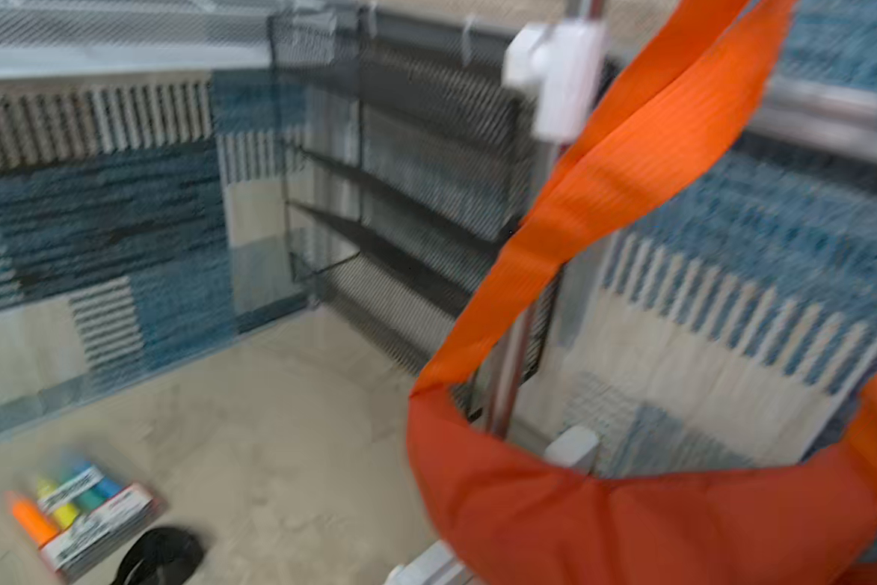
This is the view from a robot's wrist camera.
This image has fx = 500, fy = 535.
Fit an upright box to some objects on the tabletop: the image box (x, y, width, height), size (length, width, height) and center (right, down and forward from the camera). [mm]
1. highlighter pack: [7, 451, 158, 133]; [123, 93, 19]; [-337, 192, 434] mm

